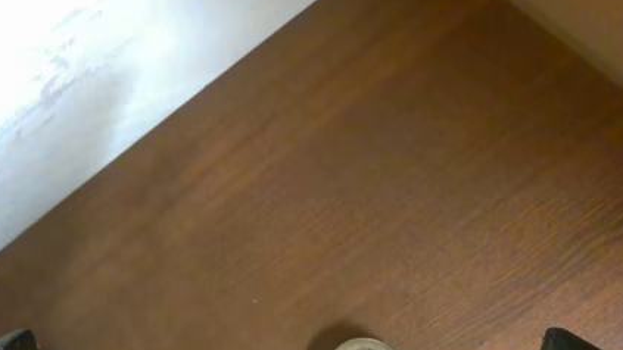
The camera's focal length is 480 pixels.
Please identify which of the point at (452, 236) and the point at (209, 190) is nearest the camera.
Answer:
The point at (452, 236).
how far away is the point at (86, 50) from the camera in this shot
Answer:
46.2 centimeters.
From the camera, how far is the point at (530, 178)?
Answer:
46.5 centimeters.
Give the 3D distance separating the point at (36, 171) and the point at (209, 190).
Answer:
20.2 centimeters.
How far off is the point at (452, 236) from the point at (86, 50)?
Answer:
40.2 centimeters.
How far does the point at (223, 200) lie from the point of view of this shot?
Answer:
54.1 centimeters.
